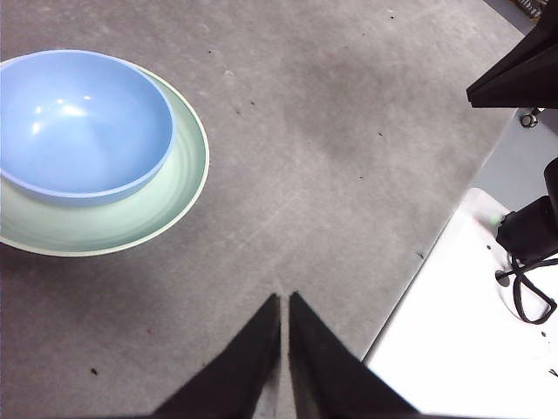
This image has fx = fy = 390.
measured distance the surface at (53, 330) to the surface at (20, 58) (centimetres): 19.0
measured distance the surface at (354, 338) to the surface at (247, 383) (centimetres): 29.9
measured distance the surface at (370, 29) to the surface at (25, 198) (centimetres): 52.1
